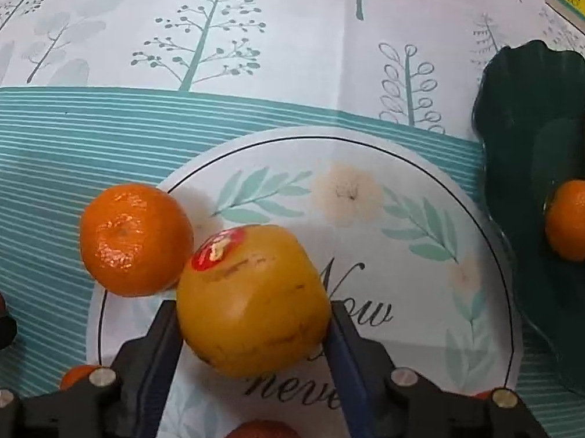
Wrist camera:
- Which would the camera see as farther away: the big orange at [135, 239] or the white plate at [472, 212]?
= white plate
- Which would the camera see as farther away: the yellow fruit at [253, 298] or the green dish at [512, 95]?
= green dish
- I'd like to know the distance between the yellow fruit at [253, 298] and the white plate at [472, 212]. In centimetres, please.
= 12.6
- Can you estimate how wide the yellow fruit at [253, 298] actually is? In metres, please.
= 0.045
